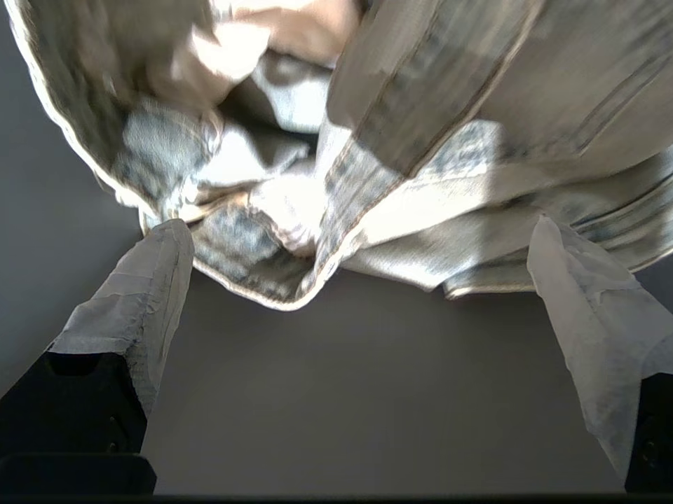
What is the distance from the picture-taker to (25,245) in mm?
208

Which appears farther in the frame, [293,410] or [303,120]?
[303,120]

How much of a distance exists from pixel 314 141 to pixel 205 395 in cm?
14.3

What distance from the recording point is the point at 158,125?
7.12 inches

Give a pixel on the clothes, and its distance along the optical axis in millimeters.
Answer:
[434,105], 186 millimeters

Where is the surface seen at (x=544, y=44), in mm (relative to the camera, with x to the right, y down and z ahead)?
(87, -87, 189)

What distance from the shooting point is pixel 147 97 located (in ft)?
0.63

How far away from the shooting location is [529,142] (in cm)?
21.5

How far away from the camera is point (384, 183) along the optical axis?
0.20 meters

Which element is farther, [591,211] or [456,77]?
[591,211]

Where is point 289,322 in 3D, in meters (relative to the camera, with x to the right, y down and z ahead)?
(-0.025, 0.037, 0.238)

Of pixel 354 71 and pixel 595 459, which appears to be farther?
pixel 354 71

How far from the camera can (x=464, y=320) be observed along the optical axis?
228 millimetres

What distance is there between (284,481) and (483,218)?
0.500ft

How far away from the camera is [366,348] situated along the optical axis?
8.67 inches

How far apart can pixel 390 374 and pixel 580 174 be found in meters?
0.13

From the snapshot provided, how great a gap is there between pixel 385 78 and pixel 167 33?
0.346 ft

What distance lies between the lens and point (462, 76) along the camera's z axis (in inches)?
6.98
